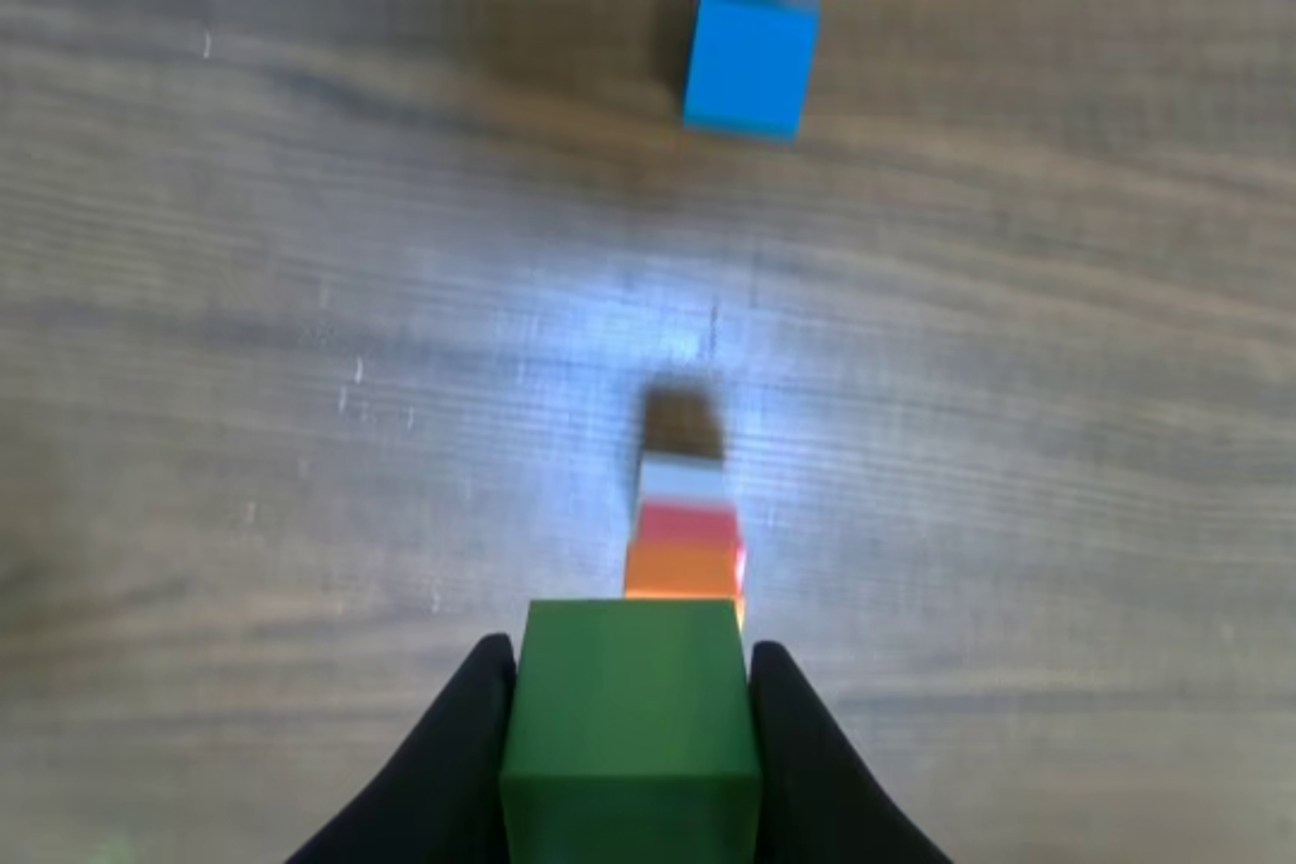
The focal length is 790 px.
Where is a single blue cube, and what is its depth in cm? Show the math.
Pixel: (747, 68)
Endpoints: (689, 55), (810, 72)
Apparent size = sqrt((810 - 689)^2 + (72 - 55)^2) = 122 px
Actual size ≈ 2.7 cm
Depth = focal length * actual size / apparent size = 790 * 2.7 / 122 = 17.5 cm
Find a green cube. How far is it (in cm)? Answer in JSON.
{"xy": [627, 718], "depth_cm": 7.8}
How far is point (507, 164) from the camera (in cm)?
20.5
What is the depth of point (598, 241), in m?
0.21
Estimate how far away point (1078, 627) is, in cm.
25.6
